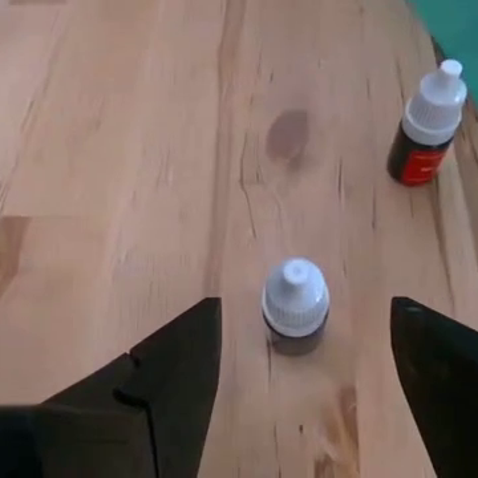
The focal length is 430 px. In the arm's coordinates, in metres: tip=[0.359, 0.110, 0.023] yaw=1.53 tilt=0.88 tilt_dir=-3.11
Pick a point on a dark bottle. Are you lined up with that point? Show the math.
Dark bottle: at (295, 304)
Where the gripper would land if it went straight down: (312, 314)
Offset right in the image ≈ -0.004 m
Offset up in the image ≈ 0.001 m
Image right, in the arm's axes = (cos(yaw), sin(yaw)) = (cos(1.53), sin(1.53)) = (0.041, 0.999)
Image up, in the arm's axes = (-sin(yaw), cos(yaw)) = (-0.999, 0.041)
Move = offset right × image right + offset up × image up = -0.004 × (0.041, 0.999) + 0.001 × (-0.999, 0.041) = (-0.001, -0.004) m
Goal = tip + move = (0.359, 0.110) + (-0.001, -0.004) = (0.358, 0.106) m
Length of the move = √((-0.001)² + (-0.004)²) = 0.004 m
Lined up (within 0.02 m)? 0.004 < 0.02, so yes
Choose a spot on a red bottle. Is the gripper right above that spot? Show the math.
Red bottle: at (424, 129)
Where the gripper would land if it went straight down: (312, 314)
Offset right in the image ≈ 0.039 m
Offset up in the image ≈ 0.063 m
Image right, in the arm's axes = (cos(yaw), sin(yaw)) = (cos(1.53), sin(1.53)) = (0.041, 0.999)
Image up, in the arm's axes = (-sin(yaw), cos(yaw)) = (-0.999, 0.041)
Move = offset right × image right + offset up × image up = 0.039 × (0.041, 0.999) + 0.063 × (-0.999, 0.041) = (-0.061, 0.042) m
Goal = tip + move = (0.359, 0.110) + (-0.061, 0.042) = (0.298, 0.152) m
Length of the move = √((-0.061)² + 0.042²) = 0.074 m
Lined up (within 0.02 m)? 0.074 ≥ 0.02, so no
